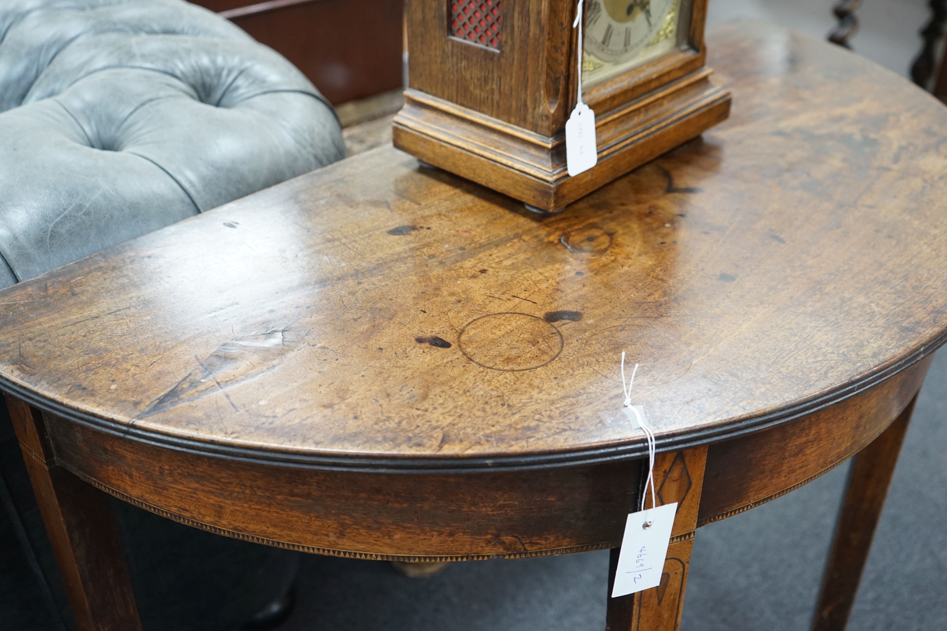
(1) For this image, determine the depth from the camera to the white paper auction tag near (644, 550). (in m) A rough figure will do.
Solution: 0.77m
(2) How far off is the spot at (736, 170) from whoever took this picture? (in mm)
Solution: 1008mm
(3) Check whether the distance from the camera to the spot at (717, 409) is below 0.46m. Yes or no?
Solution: No
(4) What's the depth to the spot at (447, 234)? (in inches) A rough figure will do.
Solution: 36in
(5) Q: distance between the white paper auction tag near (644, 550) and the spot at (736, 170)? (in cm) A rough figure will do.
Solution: 37cm
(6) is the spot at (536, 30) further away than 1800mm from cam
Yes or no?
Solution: No
